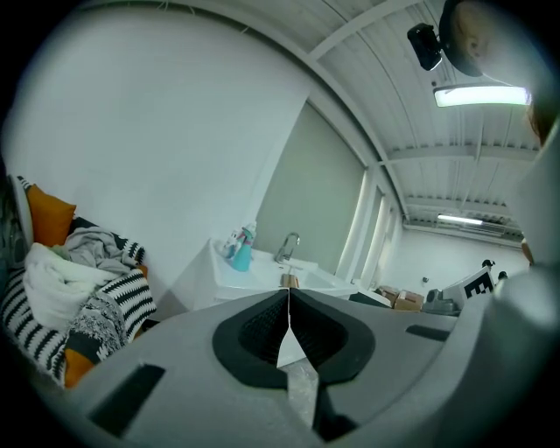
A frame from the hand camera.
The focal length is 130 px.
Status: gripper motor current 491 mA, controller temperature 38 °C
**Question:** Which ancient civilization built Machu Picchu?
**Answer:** The Inca

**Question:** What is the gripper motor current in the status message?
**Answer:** The gripper motor current is 491 mA.

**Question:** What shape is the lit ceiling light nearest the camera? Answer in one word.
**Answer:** Rectangular

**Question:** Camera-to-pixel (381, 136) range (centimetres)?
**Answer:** Approximately 160.9 centimetres.

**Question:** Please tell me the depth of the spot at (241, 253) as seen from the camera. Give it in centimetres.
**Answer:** Approximately 61.3 centimetres.

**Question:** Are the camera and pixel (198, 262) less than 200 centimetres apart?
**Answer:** Yes.

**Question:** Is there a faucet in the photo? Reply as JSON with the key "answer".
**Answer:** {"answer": "yes"}

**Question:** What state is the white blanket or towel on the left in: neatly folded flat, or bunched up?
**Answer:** Bunched up

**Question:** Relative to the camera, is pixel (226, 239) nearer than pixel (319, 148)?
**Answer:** Yes.

